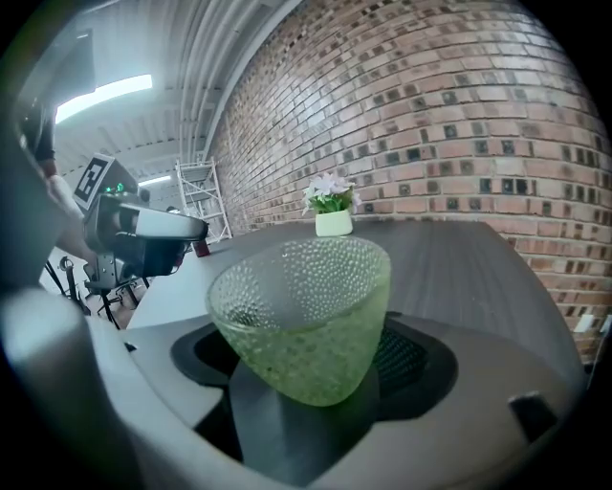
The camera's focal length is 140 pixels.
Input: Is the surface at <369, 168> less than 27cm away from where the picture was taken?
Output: no
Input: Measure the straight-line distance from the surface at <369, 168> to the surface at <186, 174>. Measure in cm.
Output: roughly 287.1cm
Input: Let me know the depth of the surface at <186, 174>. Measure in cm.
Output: Approximately 195.9cm.
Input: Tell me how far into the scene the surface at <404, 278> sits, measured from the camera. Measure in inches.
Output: Roughly 7.2in.
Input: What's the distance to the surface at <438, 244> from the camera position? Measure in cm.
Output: About 24.6cm.
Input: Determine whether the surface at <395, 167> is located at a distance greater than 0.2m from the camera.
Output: yes
